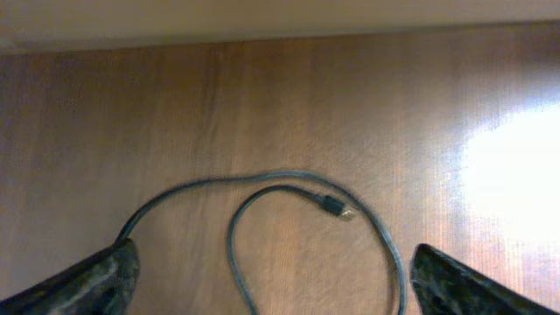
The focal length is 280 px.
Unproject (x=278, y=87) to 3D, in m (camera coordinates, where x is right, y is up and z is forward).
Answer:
(0.001, 0.075, 0.309)

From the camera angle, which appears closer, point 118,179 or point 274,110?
point 274,110

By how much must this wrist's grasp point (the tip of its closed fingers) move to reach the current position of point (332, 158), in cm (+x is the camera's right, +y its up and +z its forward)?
(5.4, 3.2, 18.8)

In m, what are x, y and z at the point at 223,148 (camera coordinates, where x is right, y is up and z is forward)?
(-0.060, 0.009, 0.315)

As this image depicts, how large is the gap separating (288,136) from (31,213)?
362mm

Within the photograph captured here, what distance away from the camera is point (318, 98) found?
0.295m

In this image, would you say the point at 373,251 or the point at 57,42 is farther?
the point at 57,42

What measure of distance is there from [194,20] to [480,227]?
0.350 m

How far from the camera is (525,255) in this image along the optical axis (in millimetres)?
231

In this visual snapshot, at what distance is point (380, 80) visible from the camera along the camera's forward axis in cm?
28.2

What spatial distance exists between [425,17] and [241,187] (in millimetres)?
242

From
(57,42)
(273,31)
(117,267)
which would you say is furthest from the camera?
(57,42)

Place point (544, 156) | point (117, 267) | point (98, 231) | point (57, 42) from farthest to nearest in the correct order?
point (57, 42) → point (98, 231) → point (544, 156) → point (117, 267)

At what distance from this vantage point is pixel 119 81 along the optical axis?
0.369m

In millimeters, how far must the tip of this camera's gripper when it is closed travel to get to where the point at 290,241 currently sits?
193

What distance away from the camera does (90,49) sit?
0.394 metres

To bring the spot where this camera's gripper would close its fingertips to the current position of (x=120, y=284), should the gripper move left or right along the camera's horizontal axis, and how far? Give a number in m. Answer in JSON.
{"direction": "left", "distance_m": 0.046}

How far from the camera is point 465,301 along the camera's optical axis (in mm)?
70

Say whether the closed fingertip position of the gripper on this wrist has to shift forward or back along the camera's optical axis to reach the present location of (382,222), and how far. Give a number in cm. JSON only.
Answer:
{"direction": "forward", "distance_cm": 16.7}

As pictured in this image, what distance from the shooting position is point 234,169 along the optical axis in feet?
1.011

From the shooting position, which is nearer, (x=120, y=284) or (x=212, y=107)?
(x=120, y=284)

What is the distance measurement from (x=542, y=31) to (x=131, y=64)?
44.2 cm

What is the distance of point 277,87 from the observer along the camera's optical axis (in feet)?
1.014

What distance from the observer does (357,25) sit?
285 millimetres

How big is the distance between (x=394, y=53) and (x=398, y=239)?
179mm

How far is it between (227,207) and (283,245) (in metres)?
0.072

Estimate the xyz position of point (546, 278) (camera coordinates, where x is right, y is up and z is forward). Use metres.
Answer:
(0.214, -0.098, 0.225)
